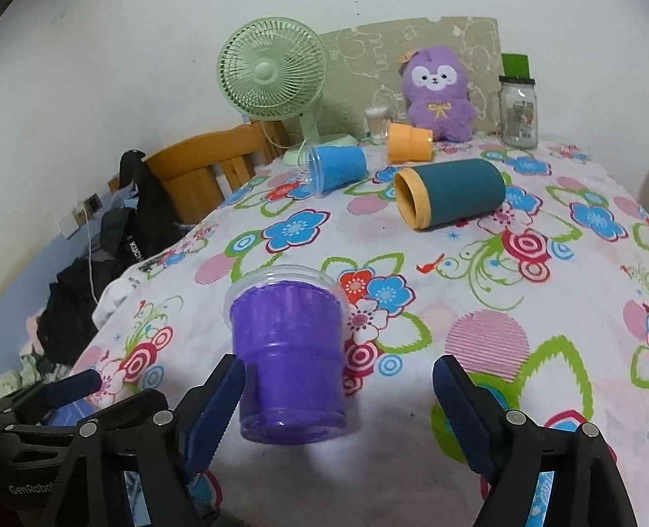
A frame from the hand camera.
Q1. Is the camera closer to the spot at <366, 328> than to the spot at <305, 53>?
A1. Yes

Q2. quick check: the spot at <249, 371> or the spot at <427, 217> closer to cam?
A2. The spot at <249, 371>

Q3. How far does the camera sit from the spot at <487, 374>?
A3. 14.0 cm

Q4. Please tell me the depth of the spot at <197, 457> as seen from the camera.
A4. 6.2 cm

Q5. Is the spot at <208, 120> nearer than 40 cm to the camera or not?
A5. No

Q6. How far is the spot at <208, 120> away from the spot at <305, 53>?
A6. 47.7 cm

Q7. How far apart are the spot at <487, 374> and the spot at <366, 328> in real space, point to point?
A7. 8.9 cm

